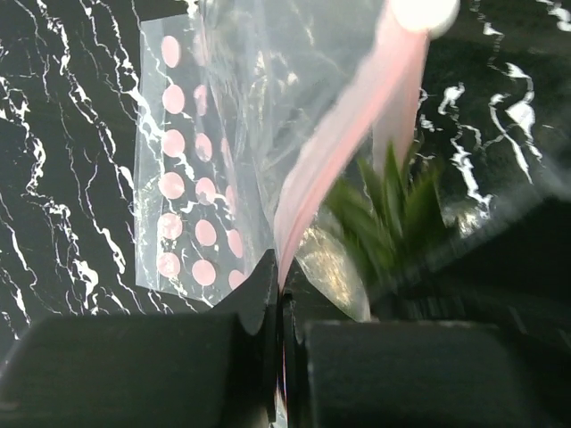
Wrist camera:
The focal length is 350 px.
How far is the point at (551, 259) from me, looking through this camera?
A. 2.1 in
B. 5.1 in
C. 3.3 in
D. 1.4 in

C.

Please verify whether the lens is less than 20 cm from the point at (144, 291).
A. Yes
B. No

B.

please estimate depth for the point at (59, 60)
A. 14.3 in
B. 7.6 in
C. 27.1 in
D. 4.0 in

A.

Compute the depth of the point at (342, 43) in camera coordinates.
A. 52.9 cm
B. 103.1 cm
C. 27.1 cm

C.

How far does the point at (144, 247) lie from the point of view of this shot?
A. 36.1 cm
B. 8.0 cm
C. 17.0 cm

A.

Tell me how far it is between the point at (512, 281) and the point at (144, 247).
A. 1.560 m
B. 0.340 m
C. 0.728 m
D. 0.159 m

B.

